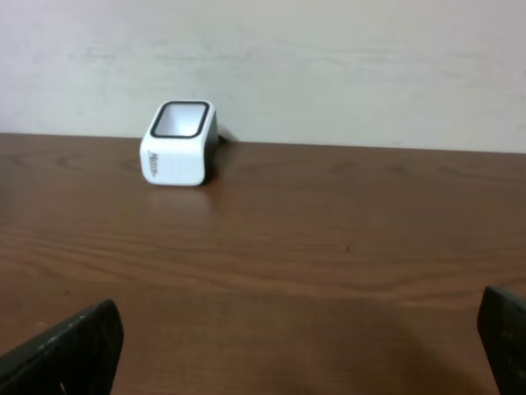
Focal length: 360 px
how far till the fingertips are even with the single white box-shaped barcode scanner
Round it. Tell me briefly.
37 centimeters more.
